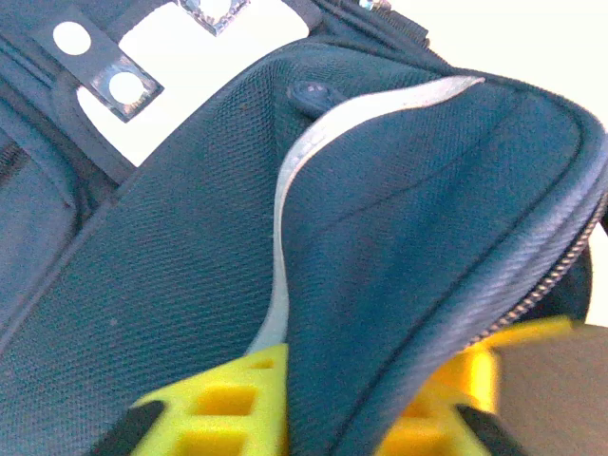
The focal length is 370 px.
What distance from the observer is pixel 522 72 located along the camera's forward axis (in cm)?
33.7

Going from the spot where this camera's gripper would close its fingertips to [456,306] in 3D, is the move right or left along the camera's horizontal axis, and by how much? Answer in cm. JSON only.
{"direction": "right", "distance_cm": 2.3}

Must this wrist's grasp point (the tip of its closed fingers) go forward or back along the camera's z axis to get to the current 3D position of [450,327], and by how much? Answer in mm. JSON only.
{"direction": "back", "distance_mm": 35}

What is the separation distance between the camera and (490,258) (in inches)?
2.38

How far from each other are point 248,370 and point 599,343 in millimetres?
71

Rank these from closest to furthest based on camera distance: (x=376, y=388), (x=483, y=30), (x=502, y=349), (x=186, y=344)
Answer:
(x=376, y=388) < (x=502, y=349) < (x=186, y=344) < (x=483, y=30)

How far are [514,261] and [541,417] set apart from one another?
0.039 meters

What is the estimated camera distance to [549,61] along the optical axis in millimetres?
341

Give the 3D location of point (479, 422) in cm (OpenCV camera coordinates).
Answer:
(2.7, 3.0, 5.7)

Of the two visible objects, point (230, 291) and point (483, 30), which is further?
point (483, 30)

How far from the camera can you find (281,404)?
0.210ft

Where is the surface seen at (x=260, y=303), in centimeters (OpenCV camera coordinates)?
(-1.3, 2.2, 10.9)

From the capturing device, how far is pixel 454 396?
0.212 feet

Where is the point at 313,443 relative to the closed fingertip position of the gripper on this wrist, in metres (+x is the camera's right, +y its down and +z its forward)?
(0.000, 0.000, -0.035)

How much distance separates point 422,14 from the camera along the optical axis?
0.335 m

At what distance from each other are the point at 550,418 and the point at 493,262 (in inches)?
1.60

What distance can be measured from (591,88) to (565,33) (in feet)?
0.192

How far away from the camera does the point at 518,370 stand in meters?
0.077

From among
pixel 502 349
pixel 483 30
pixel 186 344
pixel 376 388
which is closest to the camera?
pixel 376 388

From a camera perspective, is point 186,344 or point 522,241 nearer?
point 522,241

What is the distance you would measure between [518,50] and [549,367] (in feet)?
1.180

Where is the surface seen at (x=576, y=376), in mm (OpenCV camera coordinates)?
(55, 30, 73)

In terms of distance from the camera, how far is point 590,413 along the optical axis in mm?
72

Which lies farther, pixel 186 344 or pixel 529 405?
pixel 186 344

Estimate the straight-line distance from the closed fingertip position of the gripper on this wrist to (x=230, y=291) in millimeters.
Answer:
34

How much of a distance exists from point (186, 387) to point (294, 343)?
0.022 metres

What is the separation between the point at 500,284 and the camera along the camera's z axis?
0.195 ft
